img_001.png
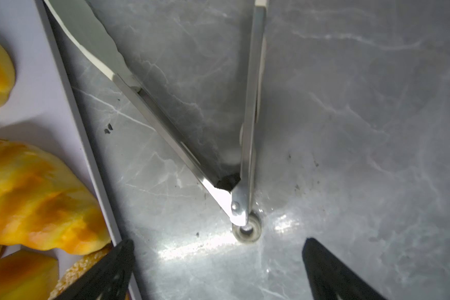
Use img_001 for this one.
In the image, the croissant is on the left.
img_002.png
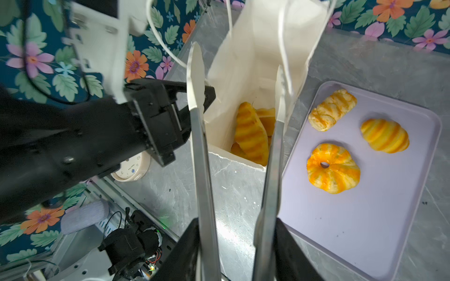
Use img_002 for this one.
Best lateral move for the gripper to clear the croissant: left.
